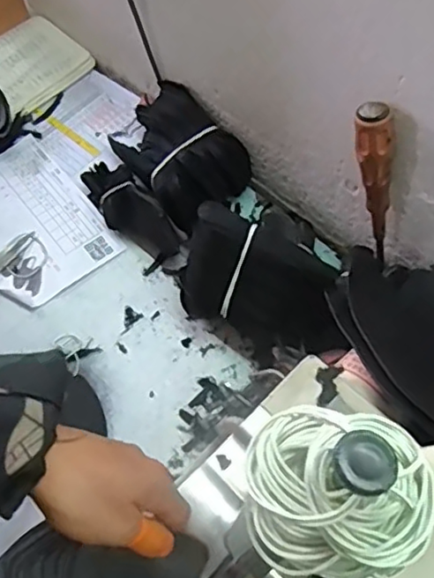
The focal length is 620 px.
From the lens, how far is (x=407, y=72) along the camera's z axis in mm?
482

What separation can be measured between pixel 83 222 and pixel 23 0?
36.9 centimetres

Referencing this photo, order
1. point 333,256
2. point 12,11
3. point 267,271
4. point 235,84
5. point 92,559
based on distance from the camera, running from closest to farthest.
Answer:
point 92,559 < point 267,271 < point 235,84 < point 333,256 < point 12,11

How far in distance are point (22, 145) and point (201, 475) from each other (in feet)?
1.592

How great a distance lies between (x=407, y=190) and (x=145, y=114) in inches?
12.58

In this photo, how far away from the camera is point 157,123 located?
0.690 m

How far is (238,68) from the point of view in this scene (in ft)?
2.044

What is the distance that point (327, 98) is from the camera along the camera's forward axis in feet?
1.842

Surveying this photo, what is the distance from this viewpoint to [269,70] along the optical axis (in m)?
0.596

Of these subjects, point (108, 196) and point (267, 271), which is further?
point (108, 196)

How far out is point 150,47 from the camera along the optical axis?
69.6cm

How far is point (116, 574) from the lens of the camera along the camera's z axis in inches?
14.96

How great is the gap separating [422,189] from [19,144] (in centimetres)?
47.5

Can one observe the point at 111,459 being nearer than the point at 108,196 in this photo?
Yes

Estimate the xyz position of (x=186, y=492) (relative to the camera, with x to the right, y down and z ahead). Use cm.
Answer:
(-2.2, 14.2, 44.6)

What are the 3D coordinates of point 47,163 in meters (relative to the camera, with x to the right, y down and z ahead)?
(-0.208, -0.154, 0.732)

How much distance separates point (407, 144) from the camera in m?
0.531

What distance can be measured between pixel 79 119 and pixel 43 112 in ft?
0.166

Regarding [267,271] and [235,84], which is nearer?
[267,271]

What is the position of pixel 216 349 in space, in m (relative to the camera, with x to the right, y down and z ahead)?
(-0.001, 0.061, 0.646)

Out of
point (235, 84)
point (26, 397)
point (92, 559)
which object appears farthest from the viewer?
point (235, 84)

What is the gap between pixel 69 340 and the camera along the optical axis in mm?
633

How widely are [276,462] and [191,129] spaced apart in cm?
48.2
